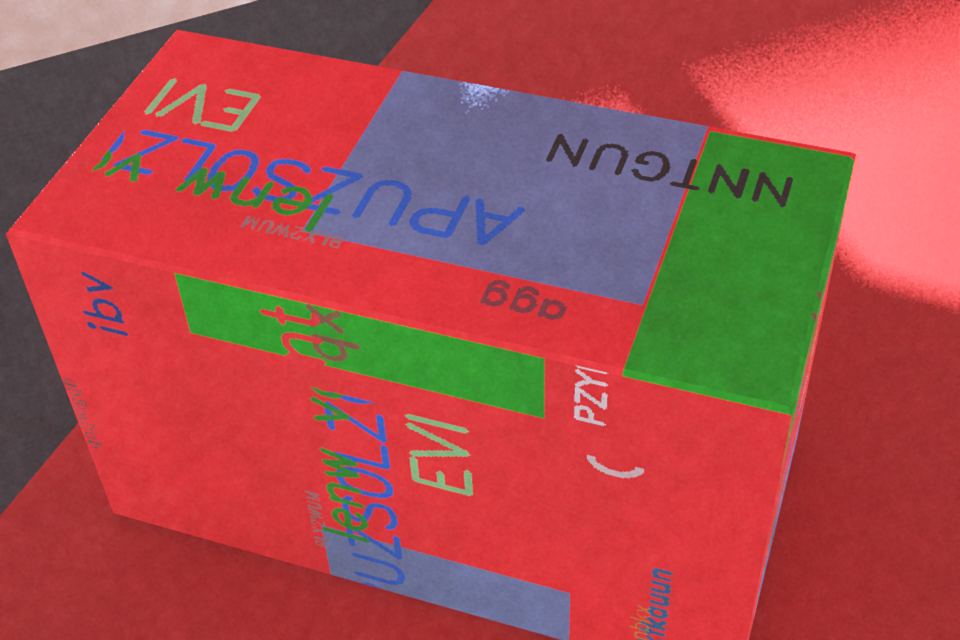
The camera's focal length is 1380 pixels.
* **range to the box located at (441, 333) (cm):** 20.6
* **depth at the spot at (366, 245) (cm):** 21.8
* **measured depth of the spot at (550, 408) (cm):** 21.0
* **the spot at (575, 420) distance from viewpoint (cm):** 21.0
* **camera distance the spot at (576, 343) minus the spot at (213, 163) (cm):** -3.1
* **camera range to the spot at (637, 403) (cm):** 20.2
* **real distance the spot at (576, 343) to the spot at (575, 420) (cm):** 1.4
